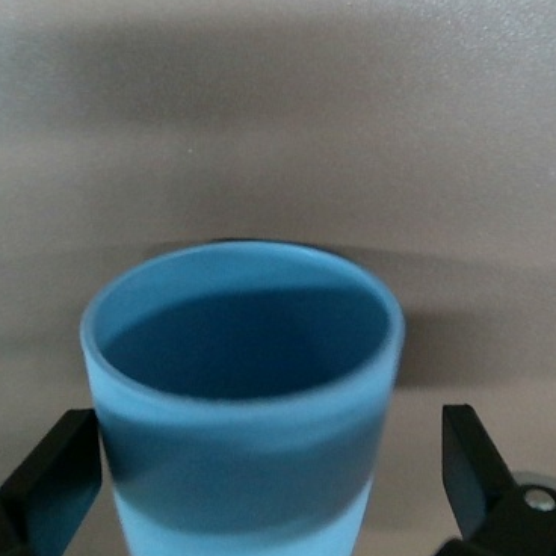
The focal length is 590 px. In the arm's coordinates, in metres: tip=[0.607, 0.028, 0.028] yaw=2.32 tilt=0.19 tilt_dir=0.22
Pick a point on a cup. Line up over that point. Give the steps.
Cup: at (239, 444)
Spot straight below the gripper: (272, 419)
Gap right in the image ≈ 0.000 m
Gap up in the image ≈ 0.025 m, after correcting for the viewing angle (in raw pixels, the point is below the landing spot)
Image right, in the arm's axes = (cos(yaw), sin(yaw)) = (cos(2.32), sin(2.32)) = (-0.681, 0.732)
Image up, in the arm's axes = (-sin(yaw), cos(yaw)) = (-0.732, -0.681)
Move = gap right · image right + gap up · image up = 0.000 · (-0.681, 0.732) + 0.025 · (-0.732, -0.681) = (-0.018, -0.017) m
Goal = tip + move = (0.607, 0.028) + (-0.018, -0.017) = (0.589, 0.011) m
Distance to move = √((-0.018)² + (-0.017)²) = 0.025 m
Lined up before the move (within 0.02 m)? 0.025 ≥ 0.02, so no
